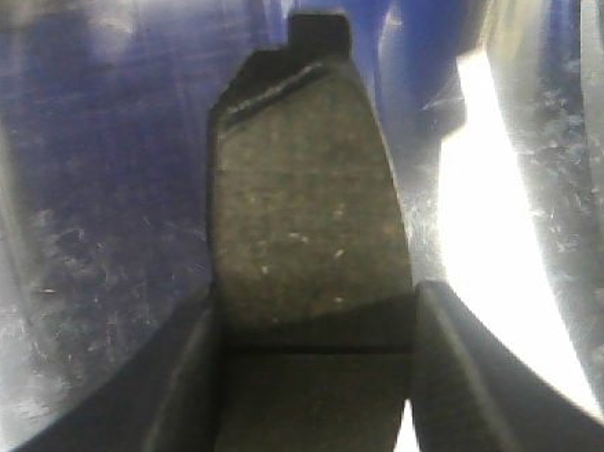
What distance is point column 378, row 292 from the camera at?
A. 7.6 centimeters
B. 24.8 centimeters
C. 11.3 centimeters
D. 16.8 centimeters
C
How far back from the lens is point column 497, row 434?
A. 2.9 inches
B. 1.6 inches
A
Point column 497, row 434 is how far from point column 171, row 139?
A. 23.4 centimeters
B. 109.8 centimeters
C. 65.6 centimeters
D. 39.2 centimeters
D
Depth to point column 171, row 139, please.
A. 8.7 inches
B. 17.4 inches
B
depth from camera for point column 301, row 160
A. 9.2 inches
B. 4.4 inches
B
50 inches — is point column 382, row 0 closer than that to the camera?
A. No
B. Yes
B
